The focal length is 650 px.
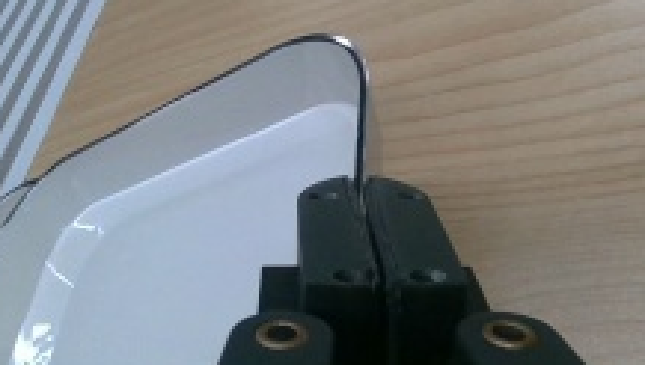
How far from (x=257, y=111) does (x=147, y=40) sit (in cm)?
13.0

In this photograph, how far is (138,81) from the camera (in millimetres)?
286

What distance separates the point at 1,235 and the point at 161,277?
0.064 metres

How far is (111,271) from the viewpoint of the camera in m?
0.212

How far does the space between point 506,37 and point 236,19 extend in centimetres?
12.5

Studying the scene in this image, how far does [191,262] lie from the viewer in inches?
7.63

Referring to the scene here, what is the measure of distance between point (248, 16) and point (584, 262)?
0.590 ft

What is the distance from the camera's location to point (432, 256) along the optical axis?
0.081 meters

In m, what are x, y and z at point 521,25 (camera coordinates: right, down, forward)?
(0.061, -0.049, 0.202)

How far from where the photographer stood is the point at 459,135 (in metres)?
0.187

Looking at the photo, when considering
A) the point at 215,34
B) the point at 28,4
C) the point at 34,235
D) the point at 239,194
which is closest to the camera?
the point at 239,194

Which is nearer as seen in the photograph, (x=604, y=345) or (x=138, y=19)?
(x=604, y=345)

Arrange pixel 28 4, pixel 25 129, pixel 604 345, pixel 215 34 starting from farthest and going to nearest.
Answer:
pixel 28 4
pixel 25 129
pixel 215 34
pixel 604 345

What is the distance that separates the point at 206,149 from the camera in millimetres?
213

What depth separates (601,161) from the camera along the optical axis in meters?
0.162

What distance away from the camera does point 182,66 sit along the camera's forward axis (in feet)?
0.904

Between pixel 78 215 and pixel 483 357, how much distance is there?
7.58 inches

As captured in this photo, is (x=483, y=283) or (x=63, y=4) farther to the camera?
(x=63, y=4)

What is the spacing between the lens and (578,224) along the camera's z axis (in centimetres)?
15.5

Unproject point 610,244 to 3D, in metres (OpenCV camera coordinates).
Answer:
(0.066, 0.014, 0.149)

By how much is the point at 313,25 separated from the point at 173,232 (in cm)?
10.0

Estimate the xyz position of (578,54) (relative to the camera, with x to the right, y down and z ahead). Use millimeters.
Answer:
(72, -36, 185)

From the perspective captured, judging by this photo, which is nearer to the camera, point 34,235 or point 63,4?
point 34,235
